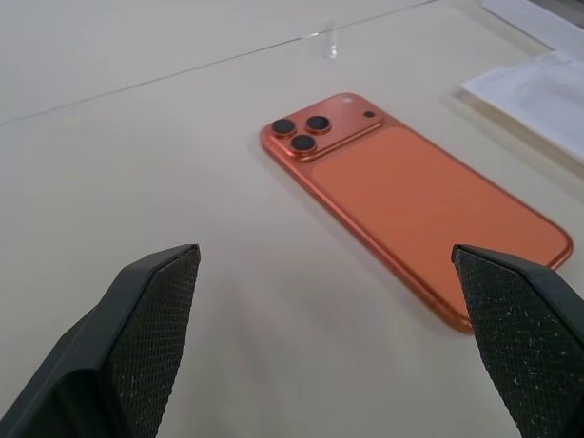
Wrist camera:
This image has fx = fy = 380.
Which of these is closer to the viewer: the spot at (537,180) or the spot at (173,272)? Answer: spot at (173,272)
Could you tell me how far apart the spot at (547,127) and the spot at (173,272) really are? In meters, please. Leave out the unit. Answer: 0.24
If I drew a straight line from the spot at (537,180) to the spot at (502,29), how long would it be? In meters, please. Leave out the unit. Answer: 0.19
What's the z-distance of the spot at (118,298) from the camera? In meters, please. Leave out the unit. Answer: 0.07
